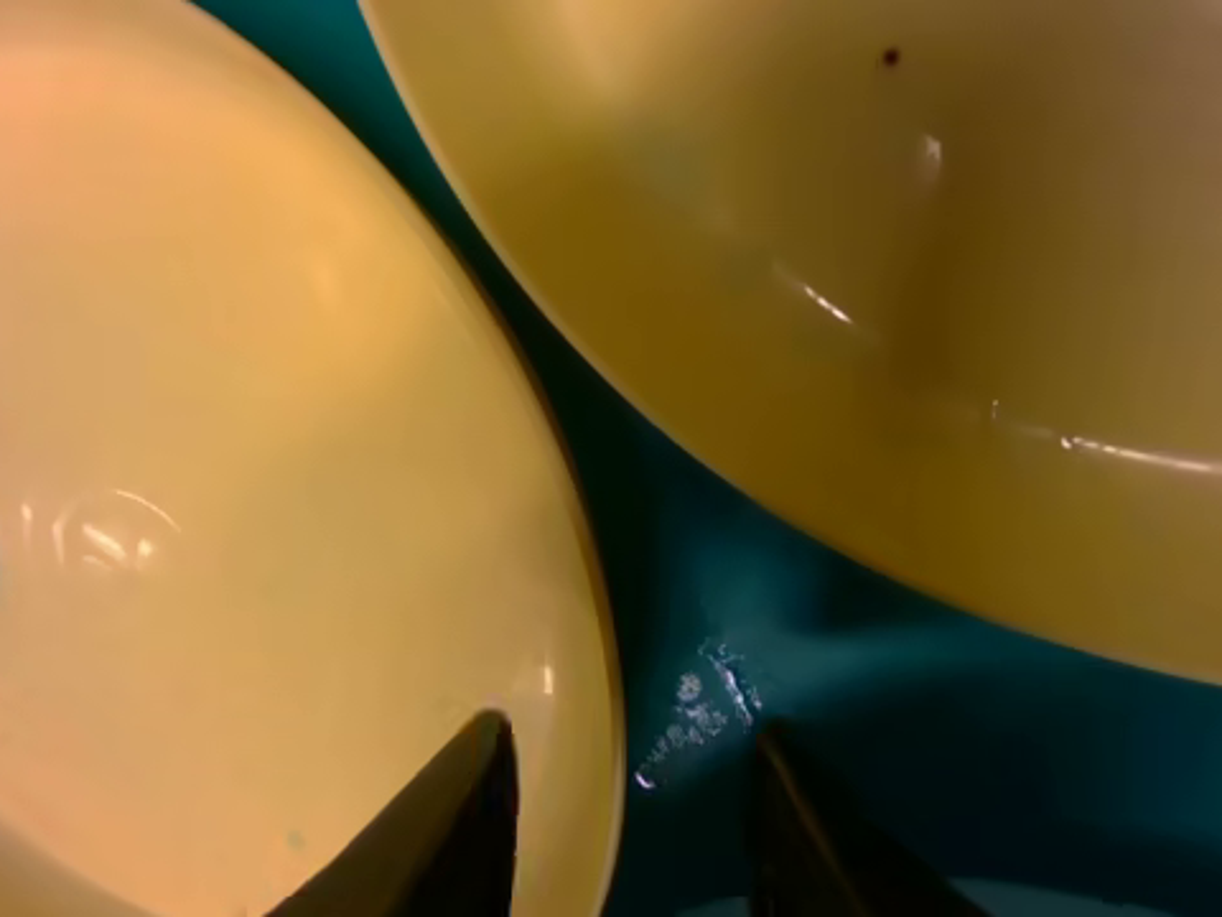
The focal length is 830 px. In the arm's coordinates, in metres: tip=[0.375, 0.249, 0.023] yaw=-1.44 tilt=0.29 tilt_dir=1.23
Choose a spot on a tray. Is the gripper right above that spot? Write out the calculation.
Tray: at (838, 663)
Going straight down, the gripper lands at: (667, 658)
Error right in the image ≈ 0.024 m
Error up in the image ≈ 0.003 m
Image right, in the arm's axes = (cos(yaw), sin(yaw)) = (cos(-1.44), sin(-1.44)) = (0.130, -0.991)
Image up, in the arm's axes = (-sin(yaw), cos(yaw)) = (0.991, 0.130)
Move = error right × image right + error up × image up = 0.024 × (0.130, -0.991) + 0.003 × (0.991, 0.130) = (0.006, -0.023) m
Target = tip + move = (0.375, 0.249) + (0.006, -0.023) = (0.381, 0.226) m
Distance to move = √(0.006² + (-0.023)²) = 0.024 m
Lined up (within 0.02 m)? 0.024 ≥ 0.02, so no
